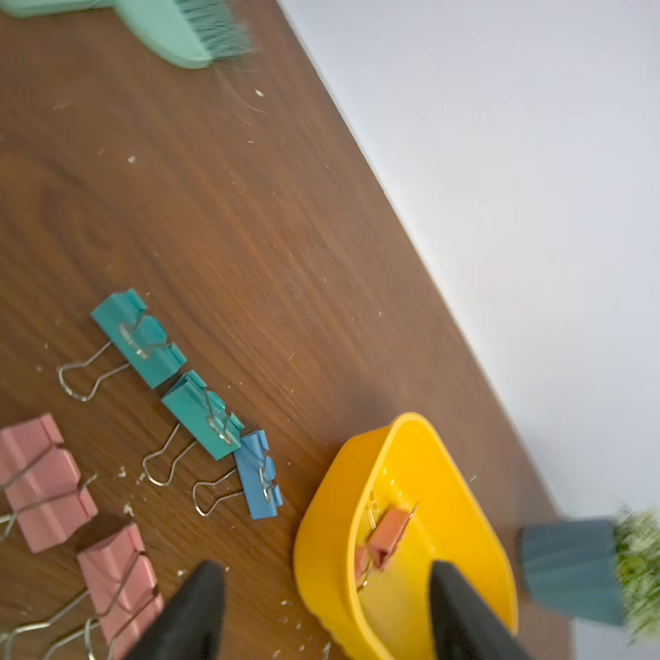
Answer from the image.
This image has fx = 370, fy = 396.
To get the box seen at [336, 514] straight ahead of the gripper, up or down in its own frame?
Down.
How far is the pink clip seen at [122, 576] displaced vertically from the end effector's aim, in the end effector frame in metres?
Down: 0.078 m.
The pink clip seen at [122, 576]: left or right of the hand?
Left.
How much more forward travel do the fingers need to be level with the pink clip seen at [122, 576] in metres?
0.052 m.
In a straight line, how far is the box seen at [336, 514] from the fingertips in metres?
0.154 m.
